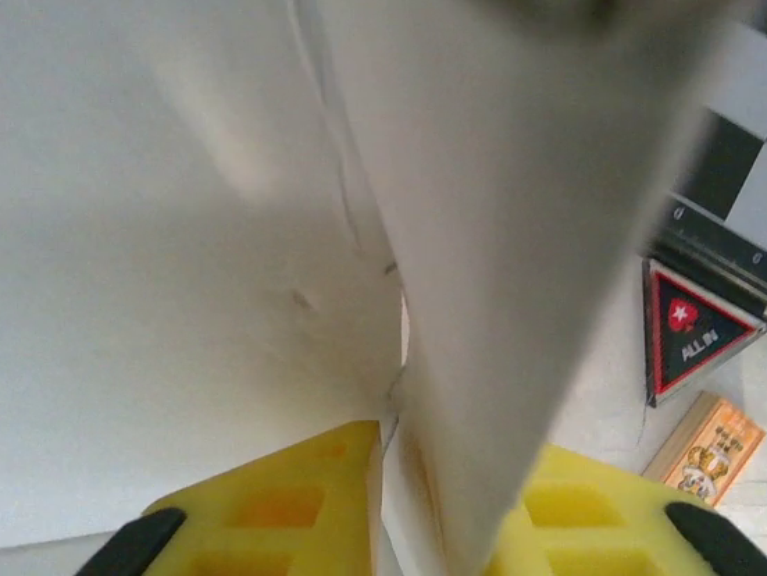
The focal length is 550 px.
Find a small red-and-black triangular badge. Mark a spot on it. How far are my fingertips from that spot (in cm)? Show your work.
Where the fingertips would meet: pixel (423, 450), depth ~ 9.3 cm
Small red-and-black triangular badge: pixel (696, 331), depth ~ 26.0 cm
Ahead = object depth - fingertip depth = 26.0 - 9.3 = 16.7 cm
Right of the fingertips ~ 13.4 cm
Down from the fingertips ~ 0.7 cm
Distance = sqrt(ahead**2 + right**2 + down**2) = sqrt(16.7**2 + 13.4**2 + 0.7**2) = 21.4 cm
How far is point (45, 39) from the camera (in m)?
0.237
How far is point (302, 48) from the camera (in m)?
0.243
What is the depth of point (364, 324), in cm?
24.5
